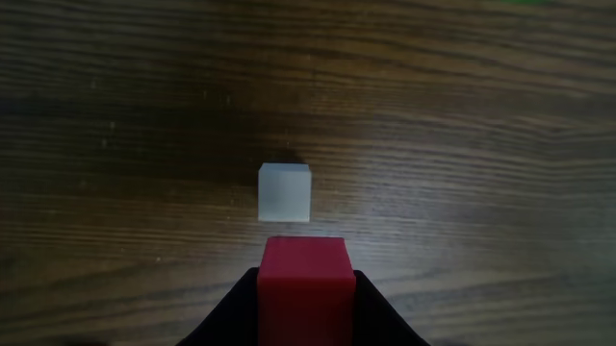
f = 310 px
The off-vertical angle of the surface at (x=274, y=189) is 88°.
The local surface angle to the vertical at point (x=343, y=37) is 90°.
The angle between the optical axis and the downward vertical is 10°.
